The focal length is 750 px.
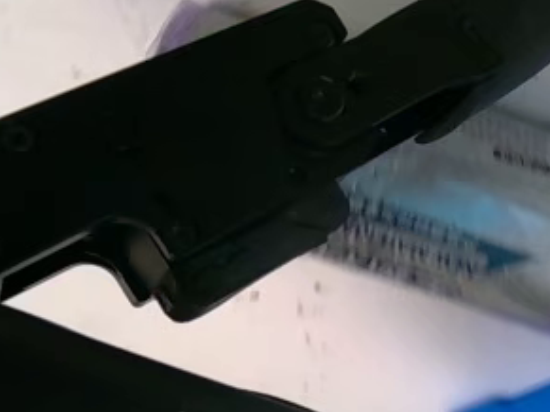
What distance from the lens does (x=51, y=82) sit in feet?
0.827

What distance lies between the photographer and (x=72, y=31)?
0.234 m

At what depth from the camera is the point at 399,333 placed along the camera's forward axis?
30.4 centimetres

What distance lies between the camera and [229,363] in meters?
0.362

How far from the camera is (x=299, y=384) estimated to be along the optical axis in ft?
1.182

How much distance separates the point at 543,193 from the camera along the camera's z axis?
19.3cm

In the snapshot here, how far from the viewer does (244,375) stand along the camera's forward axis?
366 mm

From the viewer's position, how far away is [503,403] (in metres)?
0.323
